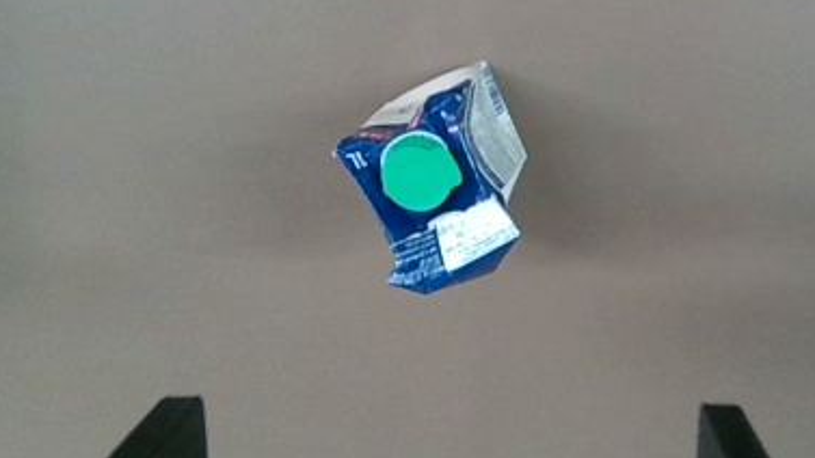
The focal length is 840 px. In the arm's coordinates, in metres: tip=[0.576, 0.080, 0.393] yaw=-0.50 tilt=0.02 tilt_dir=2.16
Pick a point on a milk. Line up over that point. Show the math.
Milk: pixel (437, 180)
Going straight down, the gripper lands at: (504, 165)
Gap right in the image ~ -0.028 m
Gap up in the image ~ 0.009 m
Image right, in the arm's axes = (cos(yaw), sin(yaw)) = (cos(-0.50), sin(-0.50)) = (0.878, -0.479)
Image up, in the arm's axes = (-sin(yaw), cos(yaw)) = (0.479, 0.878)
Move = gap right * image right + gap up * image up = -0.028 * (0.878, -0.479) + 0.009 * (0.479, 0.878) = (-0.020, 0.021) m
New position = tip + move = (0.576, 0.080) + (-0.020, 0.021) = (0.556, 0.101) m
Length of the move = sqrt((-0.020)**2 + 0.021**2) = 0.029 m
Lined up before the move (within 0.02 m)? 0.029 >= 0.02, so no
